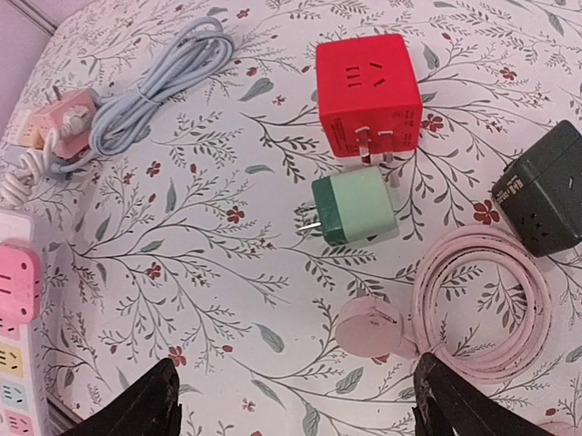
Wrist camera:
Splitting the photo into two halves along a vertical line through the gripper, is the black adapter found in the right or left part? Right
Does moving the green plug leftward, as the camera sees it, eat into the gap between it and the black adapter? No
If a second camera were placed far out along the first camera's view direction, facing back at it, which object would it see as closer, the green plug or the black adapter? The green plug
